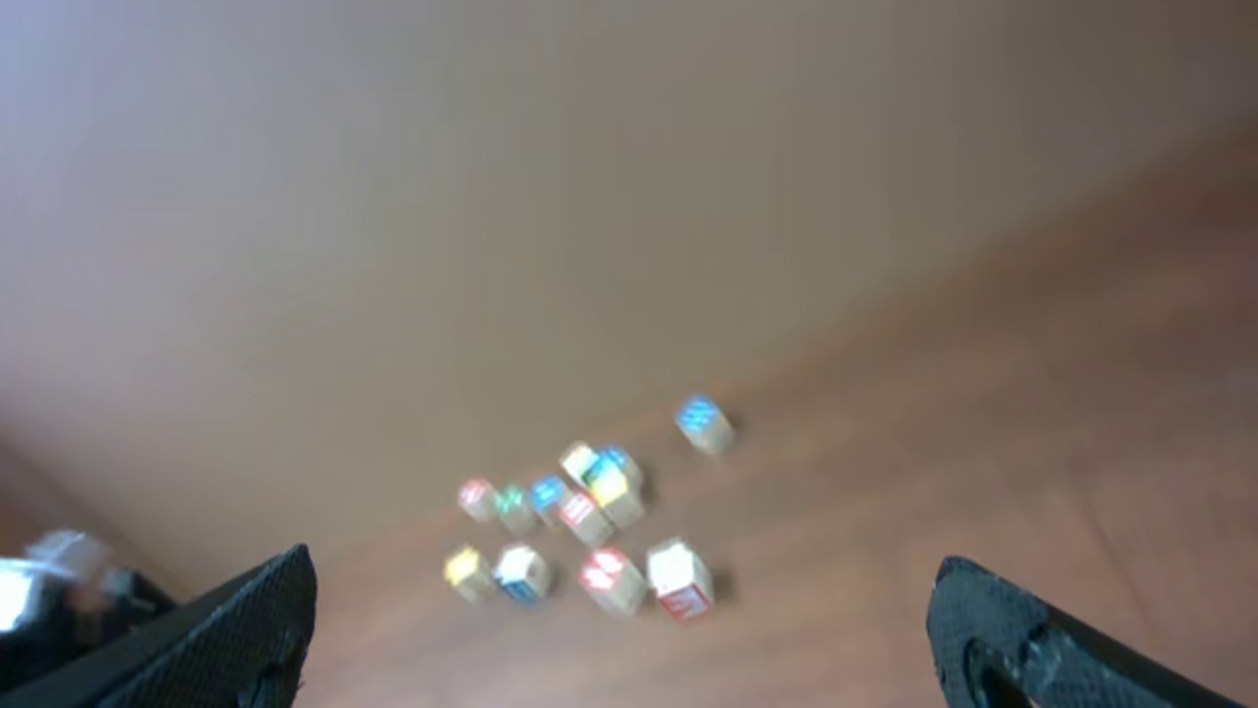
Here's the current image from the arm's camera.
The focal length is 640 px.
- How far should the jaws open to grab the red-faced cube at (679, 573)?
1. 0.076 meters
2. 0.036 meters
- 2
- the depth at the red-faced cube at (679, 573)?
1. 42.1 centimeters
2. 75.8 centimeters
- 1
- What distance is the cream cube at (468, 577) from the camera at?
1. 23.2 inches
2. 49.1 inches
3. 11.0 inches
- 1
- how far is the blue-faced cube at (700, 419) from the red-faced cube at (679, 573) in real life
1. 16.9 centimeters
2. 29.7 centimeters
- 1
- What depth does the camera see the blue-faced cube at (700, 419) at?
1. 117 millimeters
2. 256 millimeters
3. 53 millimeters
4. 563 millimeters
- 4
